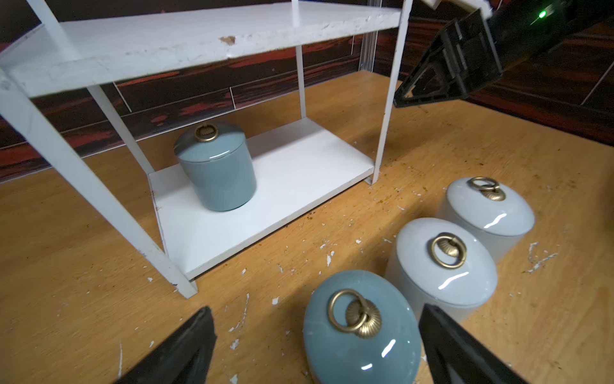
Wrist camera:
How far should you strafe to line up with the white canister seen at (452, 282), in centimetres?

Right: 9.8 cm.

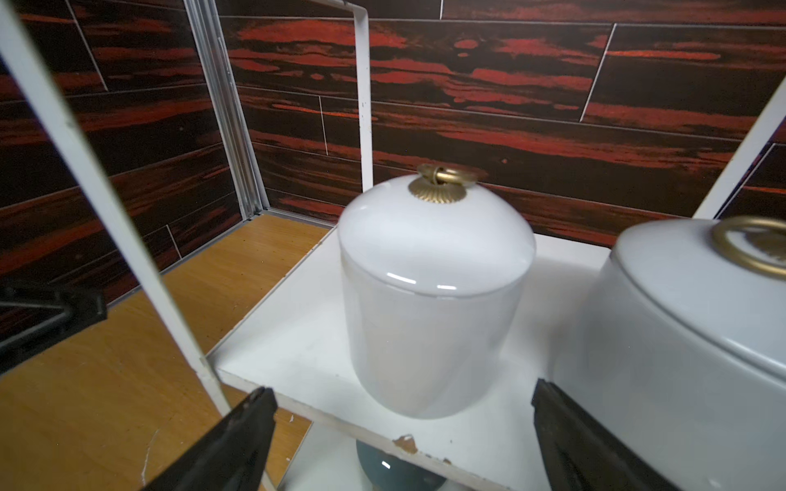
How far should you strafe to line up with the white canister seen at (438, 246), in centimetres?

Right: 1.2 cm.

